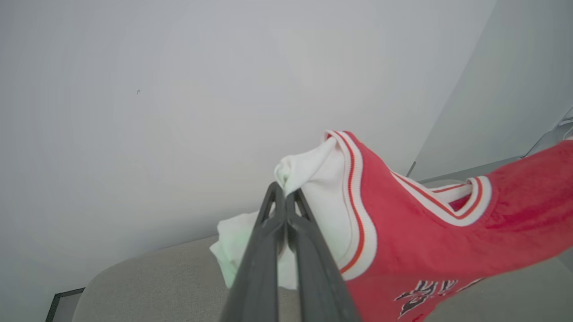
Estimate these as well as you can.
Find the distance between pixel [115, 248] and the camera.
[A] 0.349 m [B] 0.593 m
B
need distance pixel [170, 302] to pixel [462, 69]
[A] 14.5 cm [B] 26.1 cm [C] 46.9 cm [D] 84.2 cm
D
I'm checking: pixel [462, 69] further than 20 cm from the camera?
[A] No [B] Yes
B
